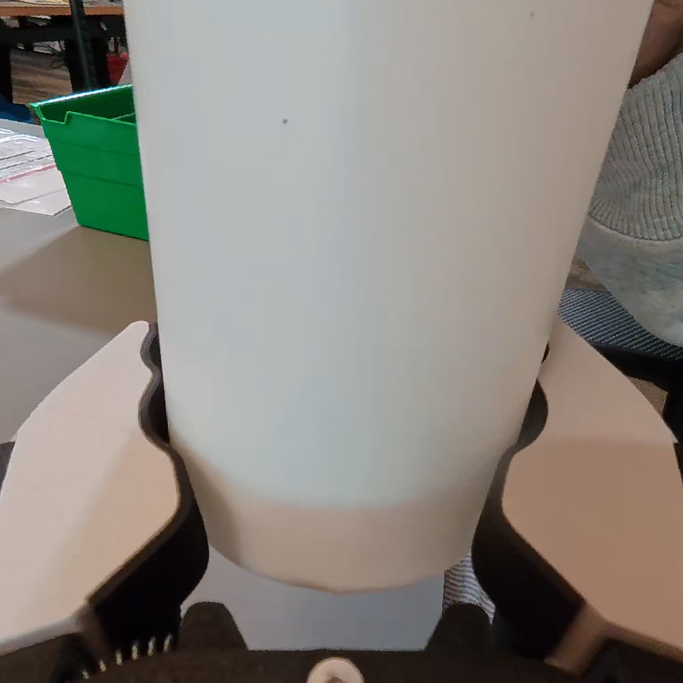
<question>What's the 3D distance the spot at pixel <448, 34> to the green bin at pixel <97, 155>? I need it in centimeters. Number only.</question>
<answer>42.6</answer>
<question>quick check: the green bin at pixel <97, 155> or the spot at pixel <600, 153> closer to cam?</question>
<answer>spot at pixel <600, 153></answer>
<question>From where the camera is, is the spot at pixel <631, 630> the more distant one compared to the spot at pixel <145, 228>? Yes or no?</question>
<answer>no</answer>
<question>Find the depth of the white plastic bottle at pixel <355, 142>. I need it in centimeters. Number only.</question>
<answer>5.8</answer>
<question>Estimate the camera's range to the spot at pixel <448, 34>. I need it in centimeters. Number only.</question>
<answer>5.4</answer>
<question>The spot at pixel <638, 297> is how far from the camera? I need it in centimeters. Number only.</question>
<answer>24.5</answer>
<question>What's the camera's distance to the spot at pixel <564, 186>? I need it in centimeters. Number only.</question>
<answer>6.8</answer>
